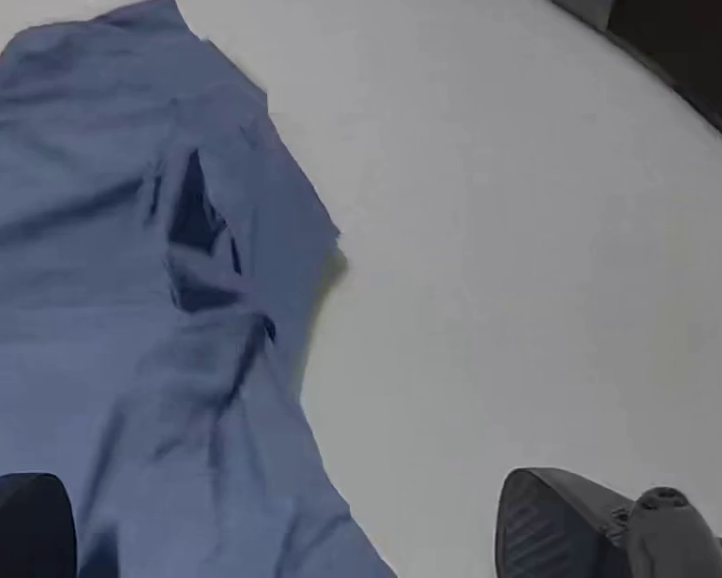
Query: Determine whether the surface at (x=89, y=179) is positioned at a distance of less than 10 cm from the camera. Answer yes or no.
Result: No.
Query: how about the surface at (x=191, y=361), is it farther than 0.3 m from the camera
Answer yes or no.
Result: No.
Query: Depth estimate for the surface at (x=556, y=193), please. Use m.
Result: Estimated at 0.261 m.
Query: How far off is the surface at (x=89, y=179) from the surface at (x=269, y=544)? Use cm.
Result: Looks like 18.9 cm.
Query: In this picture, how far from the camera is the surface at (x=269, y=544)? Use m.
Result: Close to 0.132 m.
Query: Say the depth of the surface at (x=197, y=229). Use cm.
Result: I'd estimate 21.3 cm.
